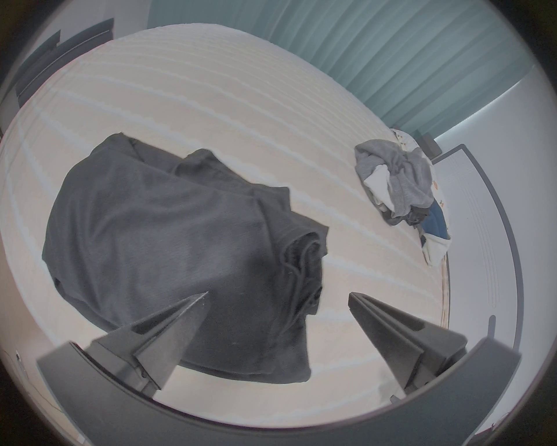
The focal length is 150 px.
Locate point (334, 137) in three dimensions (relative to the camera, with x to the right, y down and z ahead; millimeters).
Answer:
(142, -216, 336)

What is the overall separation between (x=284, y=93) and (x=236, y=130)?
245mm

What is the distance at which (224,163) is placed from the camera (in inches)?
7.14

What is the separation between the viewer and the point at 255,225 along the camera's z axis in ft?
0.493

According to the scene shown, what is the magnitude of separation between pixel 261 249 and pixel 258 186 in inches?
3.18

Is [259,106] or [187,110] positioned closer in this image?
[187,110]

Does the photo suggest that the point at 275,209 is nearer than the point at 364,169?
Yes

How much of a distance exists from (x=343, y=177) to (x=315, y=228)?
0.164m

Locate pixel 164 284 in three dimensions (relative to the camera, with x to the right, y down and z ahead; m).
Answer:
(-0.096, 0.052, 0.104)

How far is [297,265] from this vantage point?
0.157 metres

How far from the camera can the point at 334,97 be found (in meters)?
0.507

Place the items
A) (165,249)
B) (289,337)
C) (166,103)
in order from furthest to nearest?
(166,103)
(289,337)
(165,249)

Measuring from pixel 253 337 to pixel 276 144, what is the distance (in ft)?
0.869

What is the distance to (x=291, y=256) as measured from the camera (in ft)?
0.514

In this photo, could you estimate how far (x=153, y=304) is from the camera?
94 millimetres

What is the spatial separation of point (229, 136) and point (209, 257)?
6.90 inches

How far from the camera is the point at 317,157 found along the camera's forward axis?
0.889 ft

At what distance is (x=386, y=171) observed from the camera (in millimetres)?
299

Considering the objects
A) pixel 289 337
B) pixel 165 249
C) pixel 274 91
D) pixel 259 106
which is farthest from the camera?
pixel 274 91

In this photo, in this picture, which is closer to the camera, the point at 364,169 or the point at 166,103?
the point at 166,103

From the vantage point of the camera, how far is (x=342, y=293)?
19.8 cm

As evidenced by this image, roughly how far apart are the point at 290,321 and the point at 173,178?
0.189 meters

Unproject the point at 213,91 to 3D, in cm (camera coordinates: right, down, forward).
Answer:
(-12.4, -25.2, 21.8)
